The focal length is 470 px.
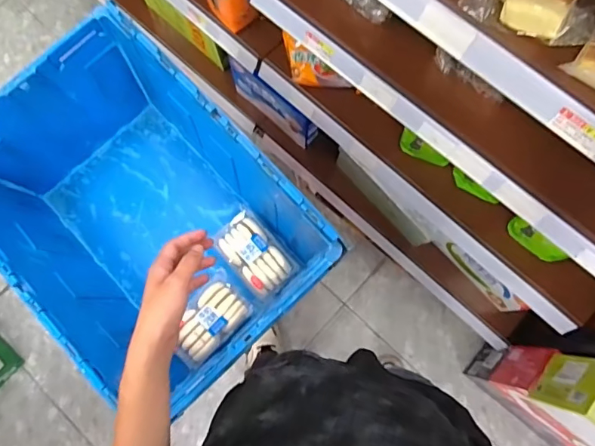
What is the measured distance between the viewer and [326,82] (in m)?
1.081

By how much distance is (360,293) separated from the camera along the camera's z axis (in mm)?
1478

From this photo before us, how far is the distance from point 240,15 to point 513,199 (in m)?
0.711

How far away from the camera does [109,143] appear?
106.3 cm

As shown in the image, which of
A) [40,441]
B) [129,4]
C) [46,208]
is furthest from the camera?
[129,4]

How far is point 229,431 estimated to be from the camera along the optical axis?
1.426ft

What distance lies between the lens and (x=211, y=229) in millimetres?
1007

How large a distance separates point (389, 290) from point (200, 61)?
0.925 m

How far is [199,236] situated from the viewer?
0.562m

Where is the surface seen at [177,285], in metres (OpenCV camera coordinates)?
(-0.125, 0.065, 0.487)

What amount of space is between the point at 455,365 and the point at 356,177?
0.637 m

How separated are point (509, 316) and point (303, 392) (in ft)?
3.274

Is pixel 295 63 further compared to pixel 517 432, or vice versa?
pixel 517 432

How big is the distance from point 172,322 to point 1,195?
602 mm

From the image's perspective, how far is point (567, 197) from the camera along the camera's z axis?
0.765 m

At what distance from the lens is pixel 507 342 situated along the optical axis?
130.8 centimetres

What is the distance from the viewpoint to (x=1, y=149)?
0.881 metres

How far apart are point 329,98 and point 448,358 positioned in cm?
85.6

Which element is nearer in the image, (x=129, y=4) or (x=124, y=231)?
(x=124, y=231)

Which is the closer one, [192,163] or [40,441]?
[192,163]

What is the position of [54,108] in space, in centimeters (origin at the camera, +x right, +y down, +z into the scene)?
(-47.2, -22.3, 90.5)

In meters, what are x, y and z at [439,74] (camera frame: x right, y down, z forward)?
(0.245, -0.257, 0.823)

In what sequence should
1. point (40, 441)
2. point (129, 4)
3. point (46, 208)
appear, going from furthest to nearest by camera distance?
point (129, 4)
point (40, 441)
point (46, 208)
